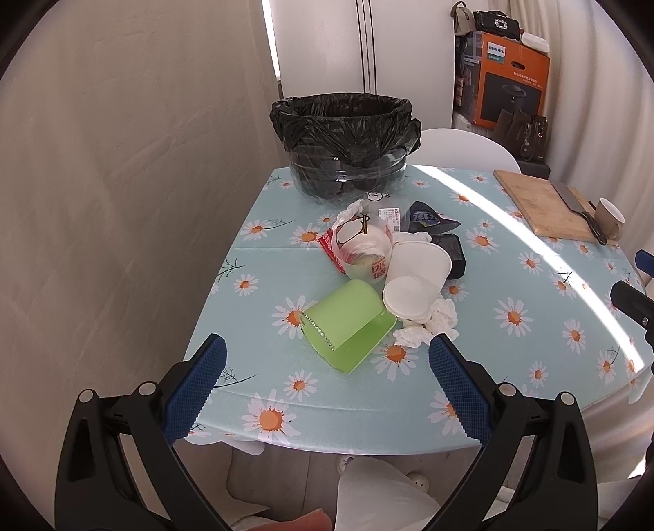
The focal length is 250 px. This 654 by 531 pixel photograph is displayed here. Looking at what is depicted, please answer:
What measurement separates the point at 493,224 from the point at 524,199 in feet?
0.493

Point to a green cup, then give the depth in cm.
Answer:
[348, 323], 25.9 cm

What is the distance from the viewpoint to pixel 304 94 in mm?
1203

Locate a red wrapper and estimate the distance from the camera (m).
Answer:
[333,255], 0.364 m

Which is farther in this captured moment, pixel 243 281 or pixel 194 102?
pixel 194 102

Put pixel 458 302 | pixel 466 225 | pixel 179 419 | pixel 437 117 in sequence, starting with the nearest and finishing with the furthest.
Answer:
pixel 179 419 → pixel 458 302 → pixel 466 225 → pixel 437 117

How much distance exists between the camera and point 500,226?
0.403m

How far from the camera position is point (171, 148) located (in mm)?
482

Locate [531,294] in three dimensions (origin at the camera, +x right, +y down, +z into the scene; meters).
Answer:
(0.320, 0.045, 0.293)

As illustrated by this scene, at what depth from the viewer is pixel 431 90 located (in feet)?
3.545

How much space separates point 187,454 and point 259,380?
0.560 metres

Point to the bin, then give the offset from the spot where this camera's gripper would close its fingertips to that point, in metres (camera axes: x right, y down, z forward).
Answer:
(348, 143), offset (0.033, -0.217, 0.214)

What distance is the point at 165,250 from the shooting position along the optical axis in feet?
1.651

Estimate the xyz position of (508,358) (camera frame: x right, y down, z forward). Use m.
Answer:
(0.230, 0.117, 0.240)

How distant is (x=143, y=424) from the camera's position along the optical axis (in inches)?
1.83

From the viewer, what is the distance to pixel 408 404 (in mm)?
231

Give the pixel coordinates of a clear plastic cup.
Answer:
(362, 249)

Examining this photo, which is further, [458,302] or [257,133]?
[257,133]

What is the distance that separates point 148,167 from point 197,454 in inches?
31.61

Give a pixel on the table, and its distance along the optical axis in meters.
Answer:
(262, 392), 0.255 meters

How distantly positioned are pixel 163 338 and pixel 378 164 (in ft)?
1.908

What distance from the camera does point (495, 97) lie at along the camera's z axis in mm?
818

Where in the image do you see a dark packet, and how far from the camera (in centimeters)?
[425, 217], 32.8 centimeters
